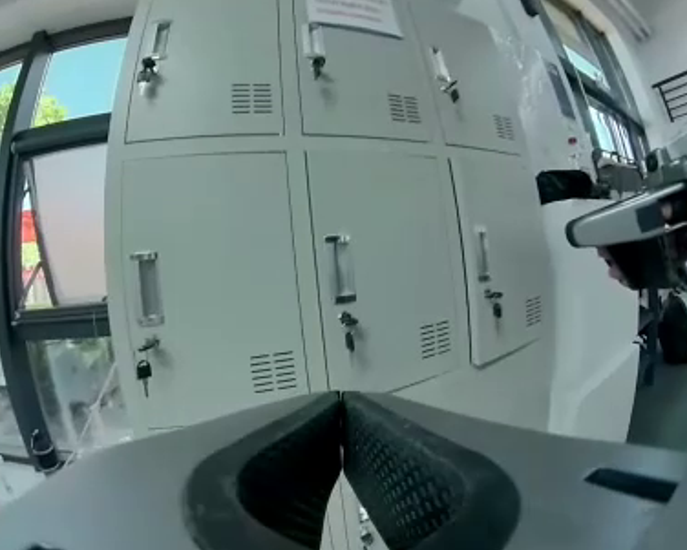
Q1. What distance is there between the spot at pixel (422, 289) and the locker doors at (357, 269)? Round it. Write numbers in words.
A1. thirteen centimetres

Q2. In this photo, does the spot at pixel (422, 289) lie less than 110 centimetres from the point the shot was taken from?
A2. yes

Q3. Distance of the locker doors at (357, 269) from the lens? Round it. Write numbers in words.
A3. forty-six centimetres

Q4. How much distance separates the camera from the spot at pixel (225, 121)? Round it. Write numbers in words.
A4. forty centimetres

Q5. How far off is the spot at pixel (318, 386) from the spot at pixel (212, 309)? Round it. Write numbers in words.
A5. twenty-one centimetres

